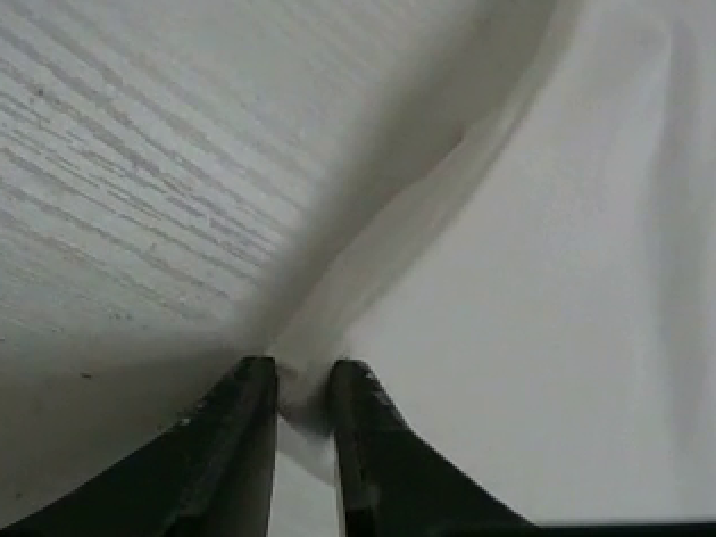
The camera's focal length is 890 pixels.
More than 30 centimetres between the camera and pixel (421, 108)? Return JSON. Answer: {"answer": false}
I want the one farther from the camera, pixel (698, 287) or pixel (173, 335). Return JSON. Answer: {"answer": "pixel (698, 287)"}
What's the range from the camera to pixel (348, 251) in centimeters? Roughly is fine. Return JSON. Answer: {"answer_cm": 16}
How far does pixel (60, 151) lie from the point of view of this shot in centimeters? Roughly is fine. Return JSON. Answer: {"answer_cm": 13}
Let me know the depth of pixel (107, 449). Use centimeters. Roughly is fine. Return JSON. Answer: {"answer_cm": 14}
